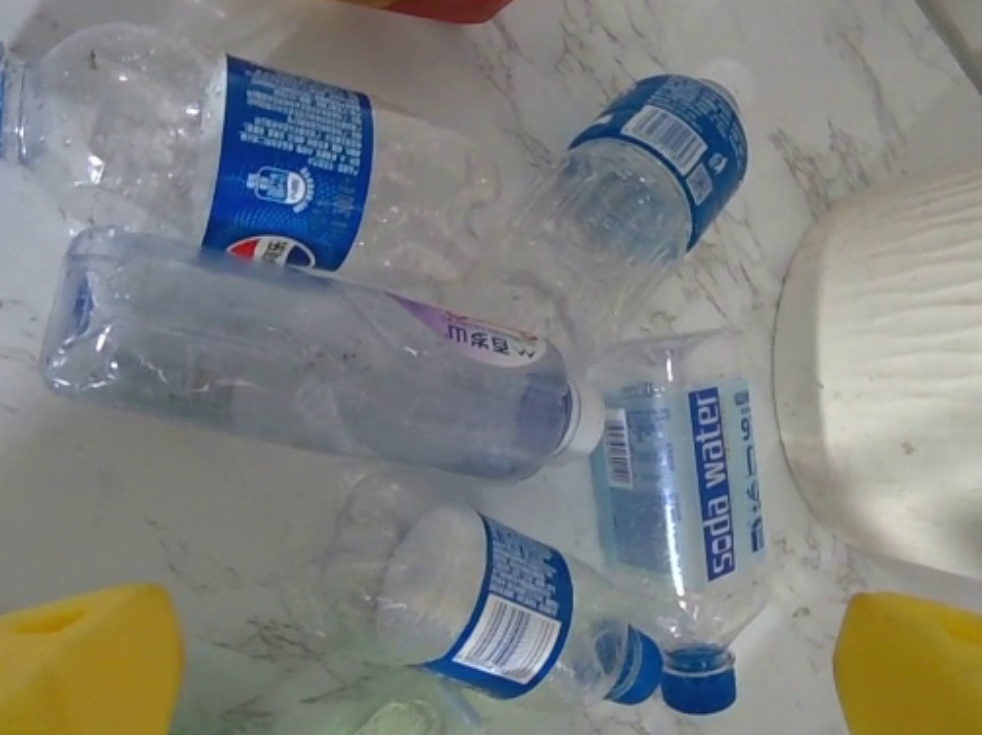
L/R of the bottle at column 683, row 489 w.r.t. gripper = right
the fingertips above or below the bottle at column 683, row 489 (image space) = below
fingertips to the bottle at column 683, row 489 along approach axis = 0.170 m
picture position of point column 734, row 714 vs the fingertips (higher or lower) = lower
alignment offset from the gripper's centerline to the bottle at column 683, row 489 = 0.066 m right, then 0.106 m down
